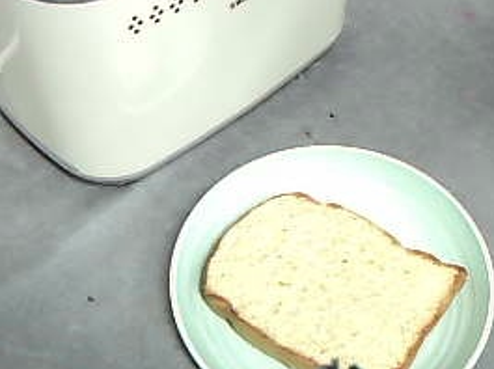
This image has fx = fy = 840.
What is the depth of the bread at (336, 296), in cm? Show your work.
Real size ≈ 14.2 cm
Endpoints: (221, 238), (422, 340)
Apparent size = √((422 − 221)² + (340 − 238)²) = 225 px
Distance from the camera = focal length × real size / apparent size = 840 × 14.2 / 225 = 53.0 cm
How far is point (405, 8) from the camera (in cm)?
68.5
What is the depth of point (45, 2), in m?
0.42
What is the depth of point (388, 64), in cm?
65.1
